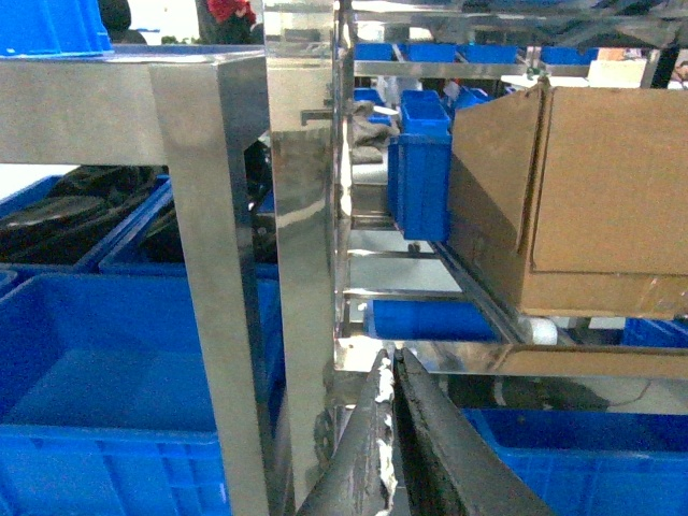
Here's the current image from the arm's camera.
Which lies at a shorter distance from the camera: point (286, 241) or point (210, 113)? Point (210, 113).
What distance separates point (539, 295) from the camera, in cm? 38.7 centimetres.
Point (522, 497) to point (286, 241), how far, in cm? 23.3 centimetres.
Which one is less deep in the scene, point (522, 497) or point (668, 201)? Point (522, 497).
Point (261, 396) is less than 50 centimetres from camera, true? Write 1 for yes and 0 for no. 1
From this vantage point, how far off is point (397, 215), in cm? 75.6 centimetres.
